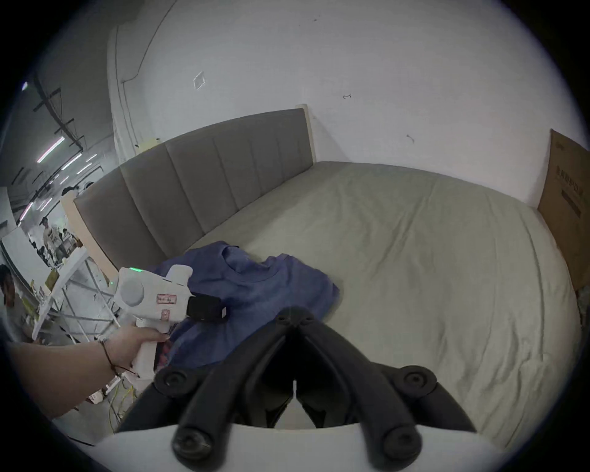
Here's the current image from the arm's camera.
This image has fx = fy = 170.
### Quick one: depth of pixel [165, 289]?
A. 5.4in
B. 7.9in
B. 7.9in

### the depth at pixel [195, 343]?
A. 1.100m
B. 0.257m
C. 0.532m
B. 0.257m

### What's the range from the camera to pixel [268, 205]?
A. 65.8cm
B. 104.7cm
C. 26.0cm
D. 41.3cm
A. 65.8cm

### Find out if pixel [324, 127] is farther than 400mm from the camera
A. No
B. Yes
B. Yes

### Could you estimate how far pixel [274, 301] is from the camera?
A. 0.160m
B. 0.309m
B. 0.309m

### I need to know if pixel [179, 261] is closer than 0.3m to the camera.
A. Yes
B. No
B. No

